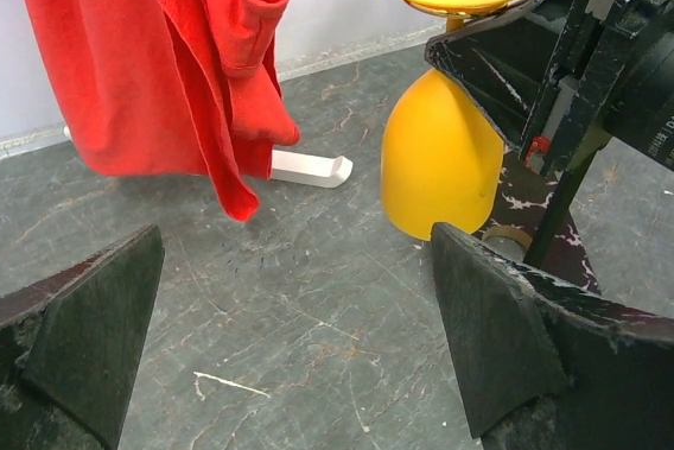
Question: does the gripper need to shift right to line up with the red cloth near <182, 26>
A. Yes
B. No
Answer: B

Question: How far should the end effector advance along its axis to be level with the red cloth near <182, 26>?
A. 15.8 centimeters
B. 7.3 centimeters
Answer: A

